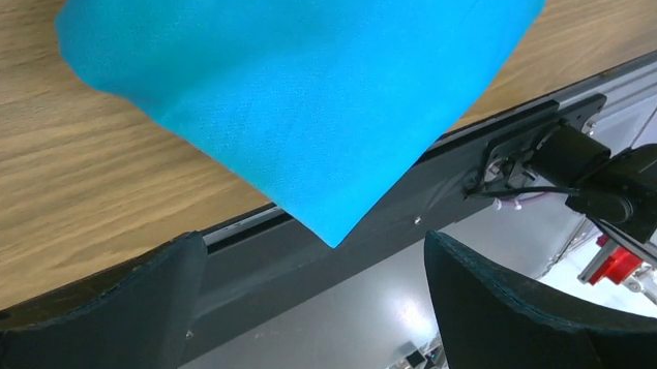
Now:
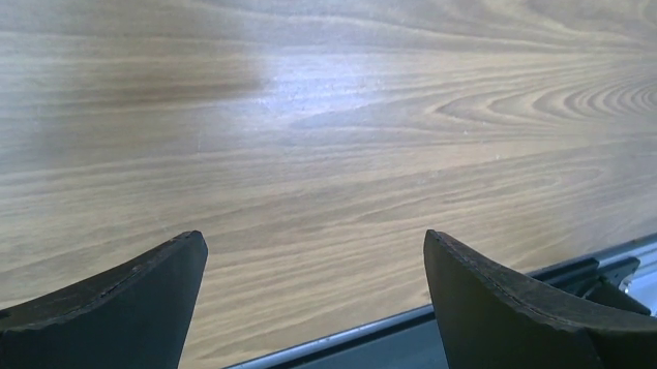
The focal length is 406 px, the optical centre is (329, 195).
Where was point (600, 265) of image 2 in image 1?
[560, 106]
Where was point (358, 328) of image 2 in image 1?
[262, 208]
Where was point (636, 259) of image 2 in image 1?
[603, 96]
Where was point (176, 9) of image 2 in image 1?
out of view
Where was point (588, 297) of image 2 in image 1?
[544, 143]
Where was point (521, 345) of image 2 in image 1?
on the gripper
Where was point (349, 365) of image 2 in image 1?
[265, 249]
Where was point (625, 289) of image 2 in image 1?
[589, 132]
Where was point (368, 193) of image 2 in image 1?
hidden
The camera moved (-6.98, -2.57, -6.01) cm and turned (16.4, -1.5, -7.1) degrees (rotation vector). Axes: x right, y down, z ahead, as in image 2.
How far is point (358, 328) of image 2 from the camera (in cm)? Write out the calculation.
Same point in image 1: (262, 208)
Lens distortion: small
With the camera's turn undone = (262, 208) rotated by (-16.4, 1.5, 7.1) degrees = (261, 320)
Disparity in x = 261 - 358 = -97 px
Pixels from centre = 261 - 329 = -68 px
Depth = (focal length * move right - pixels from centre * move ahead) / disparity = (406 * (-6.98) - (-68) * (-6.01)) / (-97) = (-2833.88 - 408.68) / (-97) = -3242.56 / (-97) = 33.4 cm
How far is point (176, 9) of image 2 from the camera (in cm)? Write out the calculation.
Same point in image 1: out of view, so can't triangulate
Estimated depth: about 16.5 cm
